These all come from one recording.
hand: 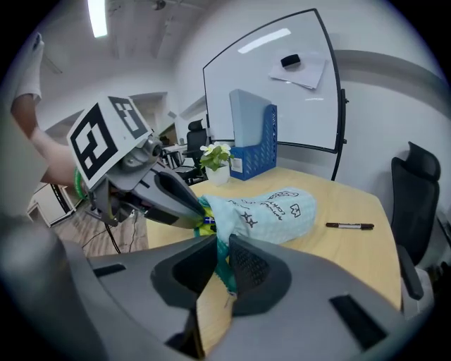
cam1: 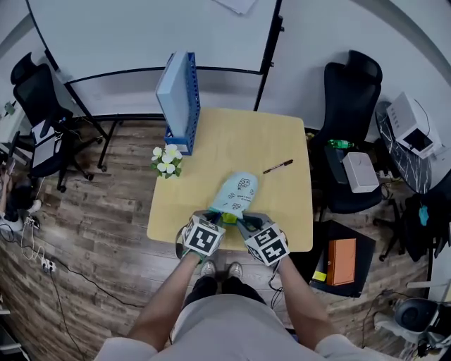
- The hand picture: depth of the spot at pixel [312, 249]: 13 cm
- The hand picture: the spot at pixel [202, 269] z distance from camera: 8 cm
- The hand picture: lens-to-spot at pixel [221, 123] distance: 97 cm
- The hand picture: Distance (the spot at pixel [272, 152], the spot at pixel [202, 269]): 53 cm
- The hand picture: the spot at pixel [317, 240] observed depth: 14 cm
